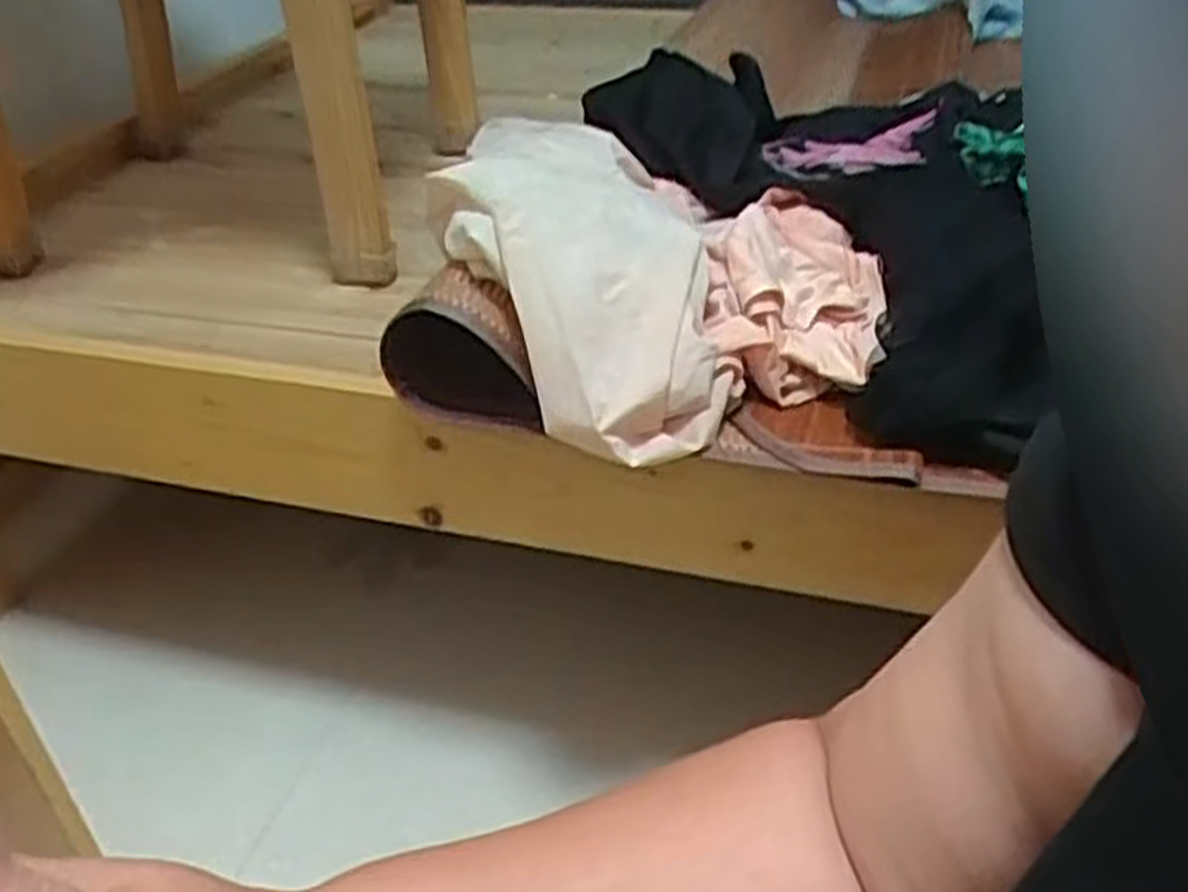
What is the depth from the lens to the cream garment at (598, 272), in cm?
79.5
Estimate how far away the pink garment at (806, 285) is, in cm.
82.2
